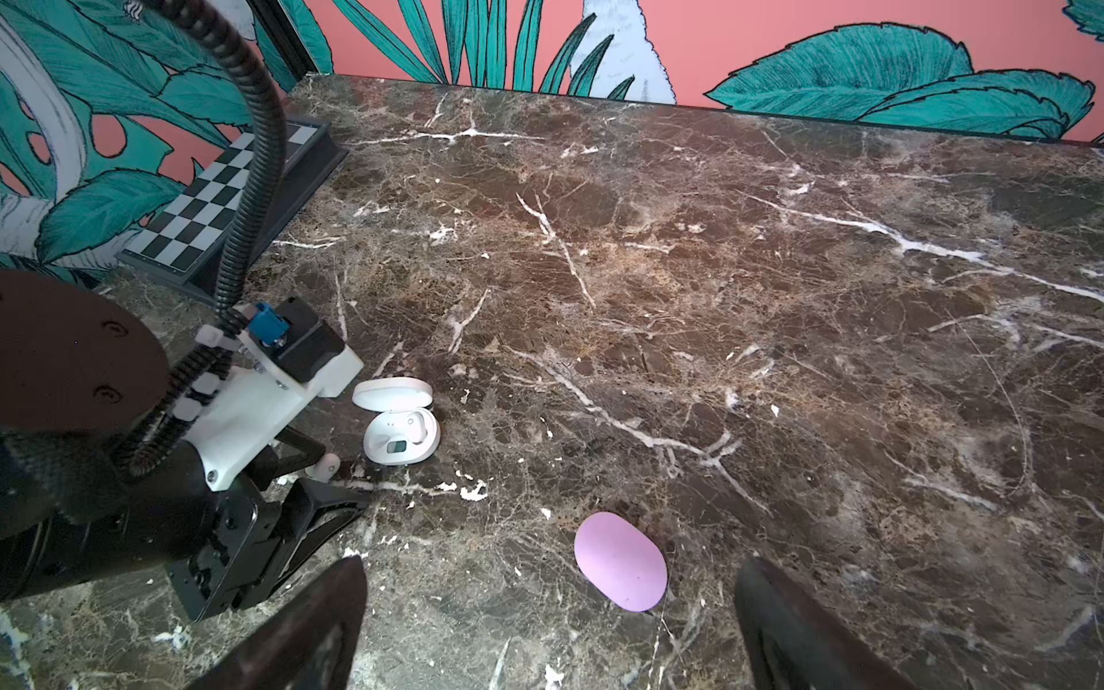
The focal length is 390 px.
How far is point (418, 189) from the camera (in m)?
0.461
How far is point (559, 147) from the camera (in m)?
0.457
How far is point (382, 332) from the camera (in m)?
0.375
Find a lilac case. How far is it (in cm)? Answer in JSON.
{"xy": [618, 559], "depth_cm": 23.7}
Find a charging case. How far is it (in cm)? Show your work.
Pixel: (400, 396)
Endpoints: (389, 377), (406, 464)
Size in the image = √((406 - 389)² + (464 - 377)²) = 89 px
Real size ≈ 6.3 cm
Distance from the camera = focal length · real size / size in the image = 390 · 6.3 / 89 = 27.6 cm
